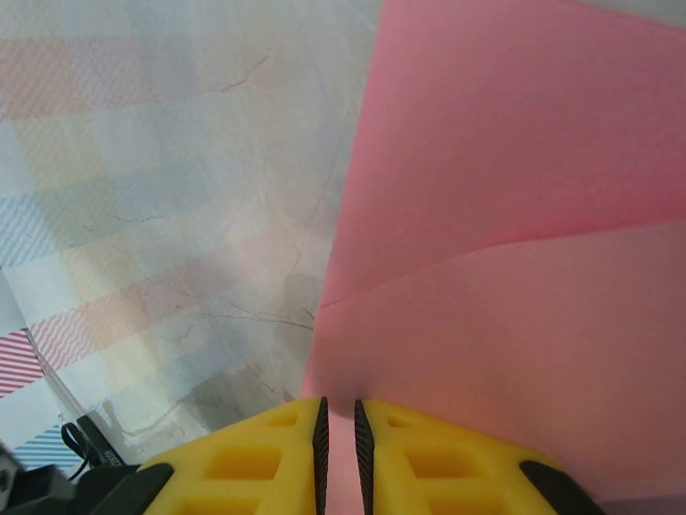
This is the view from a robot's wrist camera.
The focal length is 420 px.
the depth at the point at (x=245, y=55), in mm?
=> 77 mm.
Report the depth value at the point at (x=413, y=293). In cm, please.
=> Depth: 7.0 cm.
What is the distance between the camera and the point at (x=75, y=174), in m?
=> It's 0.171 m away.
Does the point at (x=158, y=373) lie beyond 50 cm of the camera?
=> no
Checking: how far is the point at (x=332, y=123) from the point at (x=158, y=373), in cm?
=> It's about 16.8 cm.
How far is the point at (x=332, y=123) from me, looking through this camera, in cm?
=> Close to 6.9 cm.
